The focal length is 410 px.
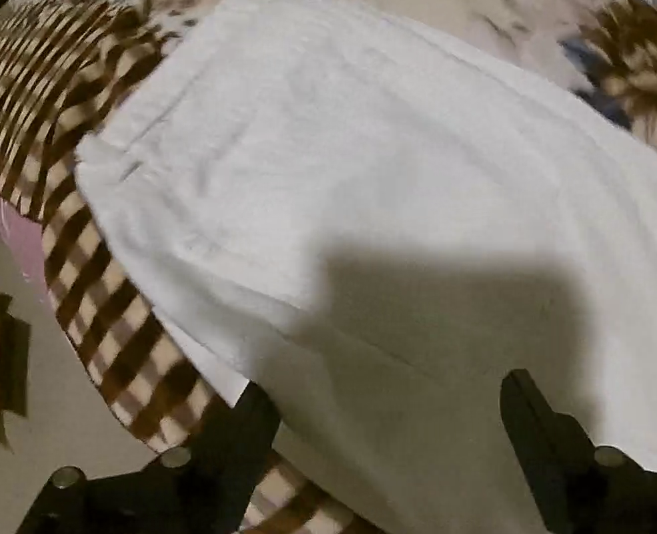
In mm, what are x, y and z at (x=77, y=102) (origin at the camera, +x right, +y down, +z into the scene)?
(-184, -114, 236)

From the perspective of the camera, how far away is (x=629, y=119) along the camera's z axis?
18.2 cm

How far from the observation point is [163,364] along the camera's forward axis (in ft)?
0.623

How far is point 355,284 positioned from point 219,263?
0.061 meters

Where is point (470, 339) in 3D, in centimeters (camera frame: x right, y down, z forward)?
(5.9, 3.1, 16.2)

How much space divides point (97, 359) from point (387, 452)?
0.543 ft

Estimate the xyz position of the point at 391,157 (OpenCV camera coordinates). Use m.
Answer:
(0.028, -0.050, 0.181)

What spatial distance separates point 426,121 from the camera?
0.601 ft

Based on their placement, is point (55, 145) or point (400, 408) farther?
point (55, 145)

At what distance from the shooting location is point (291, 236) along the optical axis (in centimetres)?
17.8

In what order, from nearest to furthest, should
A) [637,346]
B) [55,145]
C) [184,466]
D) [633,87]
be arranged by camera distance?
[184,466]
[637,346]
[633,87]
[55,145]

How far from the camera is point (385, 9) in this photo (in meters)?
0.223

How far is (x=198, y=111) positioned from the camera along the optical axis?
0.199 m

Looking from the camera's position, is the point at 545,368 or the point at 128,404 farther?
the point at 128,404

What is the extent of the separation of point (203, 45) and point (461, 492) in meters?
0.271

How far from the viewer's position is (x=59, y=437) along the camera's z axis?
0.784m

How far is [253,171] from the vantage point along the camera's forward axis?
0.187 metres

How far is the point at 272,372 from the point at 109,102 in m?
0.207

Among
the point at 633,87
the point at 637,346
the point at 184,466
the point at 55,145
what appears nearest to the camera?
the point at 184,466

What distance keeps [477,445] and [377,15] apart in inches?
8.94

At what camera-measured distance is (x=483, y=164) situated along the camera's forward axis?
175mm

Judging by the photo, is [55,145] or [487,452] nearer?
[487,452]
